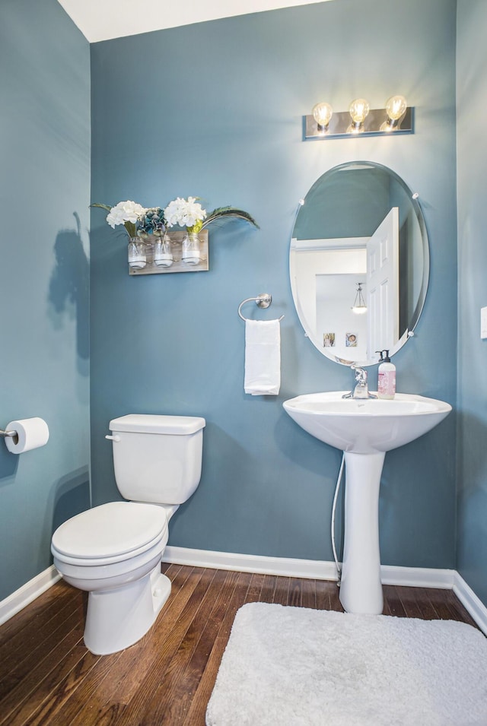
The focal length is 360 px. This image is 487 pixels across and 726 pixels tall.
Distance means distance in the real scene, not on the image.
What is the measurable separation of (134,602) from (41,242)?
4.94ft

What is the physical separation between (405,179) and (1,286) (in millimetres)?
1760

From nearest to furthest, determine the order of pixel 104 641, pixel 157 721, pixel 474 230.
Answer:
pixel 157 721 → pixel 104 641 → pixel 474 230

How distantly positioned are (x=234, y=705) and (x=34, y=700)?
1.95 feet

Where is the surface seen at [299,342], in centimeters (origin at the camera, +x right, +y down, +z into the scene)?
(26, -10, 169)

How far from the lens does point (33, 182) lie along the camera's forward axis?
155cm

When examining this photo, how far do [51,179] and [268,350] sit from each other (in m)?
1.26

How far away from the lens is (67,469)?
1747 millimetres

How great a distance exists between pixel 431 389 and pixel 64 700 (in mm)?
1712

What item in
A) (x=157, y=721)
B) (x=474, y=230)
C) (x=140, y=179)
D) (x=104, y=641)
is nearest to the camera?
(x=157, y=721)

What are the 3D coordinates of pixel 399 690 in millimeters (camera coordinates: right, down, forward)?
(473, 993, 1098)

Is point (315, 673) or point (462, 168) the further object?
point (462, 168)

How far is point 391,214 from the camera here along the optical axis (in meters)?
1.64

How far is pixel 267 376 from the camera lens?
165 centimetres

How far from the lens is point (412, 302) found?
1.62 m

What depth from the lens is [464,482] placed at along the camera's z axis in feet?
5.05

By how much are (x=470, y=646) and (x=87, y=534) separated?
1376 mm

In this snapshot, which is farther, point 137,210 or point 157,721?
point 137,210

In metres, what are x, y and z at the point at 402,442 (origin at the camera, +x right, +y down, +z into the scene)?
(0.59, 0.30, 1.34)

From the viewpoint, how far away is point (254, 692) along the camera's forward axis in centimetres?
108

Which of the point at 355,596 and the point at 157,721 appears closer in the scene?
the point at 157,721

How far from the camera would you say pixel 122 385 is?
6.12ft

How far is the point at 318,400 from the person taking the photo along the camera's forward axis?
5.13 ft
